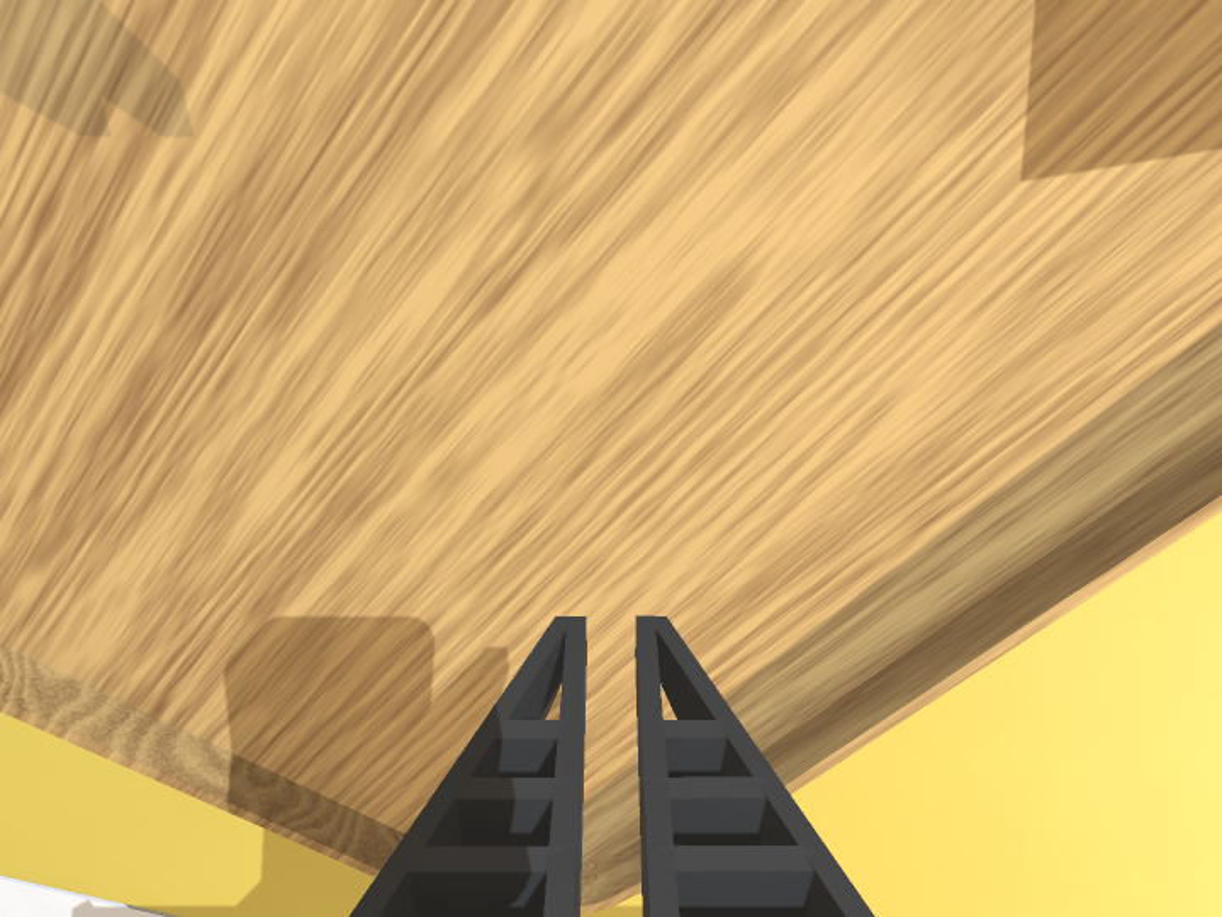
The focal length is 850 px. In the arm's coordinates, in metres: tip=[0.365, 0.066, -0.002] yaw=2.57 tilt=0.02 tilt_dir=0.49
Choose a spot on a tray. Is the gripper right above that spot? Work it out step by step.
Tray: pixel (579, 369)
Where the gripper would land: (612, 458)
Error right in the image ≈ -0.005 m
Error up in the image ≈ 0.017 m
Image right, in the arm's axes = (cos(yaw), sin(yaw)) = (cos(2.57), sin(2.57)) = (-0.841, 0.541)
Image up, in the arm's axes = (-sin(yaw), cos(yaw)) = (-0.541, -0.841)
Move = error right × image right + error up × image up = -0.005 × (-0.841, 0.541) + 0.017 × (-0.541, -0.841) = (-0.005, -0.017) m
New position = tip + move = (0.365, 0.066) + (-0.005, -0.017) = (0.360, 0.049) m
Distance to move = √((-0.005)² + (-0.017)²) = 0.018 m
Lined up (within 0.02 m)? 0.018 < 0.02, so yes
